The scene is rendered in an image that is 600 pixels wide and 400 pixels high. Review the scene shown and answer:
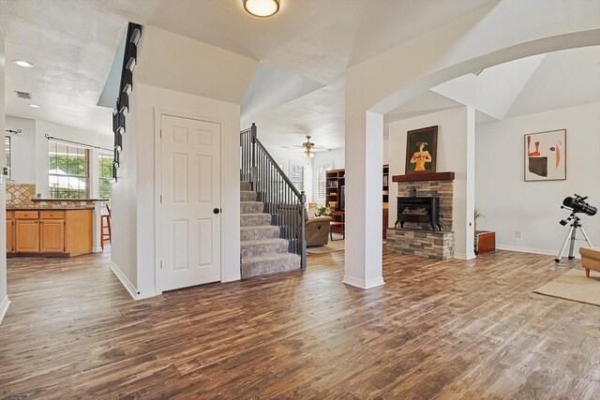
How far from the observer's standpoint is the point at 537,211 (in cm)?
600

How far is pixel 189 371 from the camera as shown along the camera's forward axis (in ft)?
6.31

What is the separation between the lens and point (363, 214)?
12.1ft

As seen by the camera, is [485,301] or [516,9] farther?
[485,301]

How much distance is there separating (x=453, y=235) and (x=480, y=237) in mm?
824

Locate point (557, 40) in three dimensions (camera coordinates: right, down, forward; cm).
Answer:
(193, -120, 224)

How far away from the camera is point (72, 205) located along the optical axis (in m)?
6.11

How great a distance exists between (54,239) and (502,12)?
741cm

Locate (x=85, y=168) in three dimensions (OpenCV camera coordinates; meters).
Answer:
(-5.47, -0.81, 7.62)

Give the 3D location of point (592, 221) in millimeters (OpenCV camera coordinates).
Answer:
(5277, 390, 5391)

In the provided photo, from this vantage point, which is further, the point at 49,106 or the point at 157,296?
the point at 49,106

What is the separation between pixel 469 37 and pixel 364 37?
1064 mm

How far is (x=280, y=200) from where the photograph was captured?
5199 mm

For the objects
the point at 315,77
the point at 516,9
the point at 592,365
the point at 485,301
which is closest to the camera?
the point at 592,365

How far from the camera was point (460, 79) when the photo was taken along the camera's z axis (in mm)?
4930

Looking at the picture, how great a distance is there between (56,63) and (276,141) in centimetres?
605

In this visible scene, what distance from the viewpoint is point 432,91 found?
4660 mm

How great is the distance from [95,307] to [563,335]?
4286 millimetres

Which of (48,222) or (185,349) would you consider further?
(48,222)

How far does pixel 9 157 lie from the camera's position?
20.5ft

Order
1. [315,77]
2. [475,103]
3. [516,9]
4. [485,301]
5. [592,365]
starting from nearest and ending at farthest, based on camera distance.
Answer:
[592,365], [516,9], [485,301], [315,77], [475,103]

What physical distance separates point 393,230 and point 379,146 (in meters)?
2.88

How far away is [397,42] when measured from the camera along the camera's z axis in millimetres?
3217
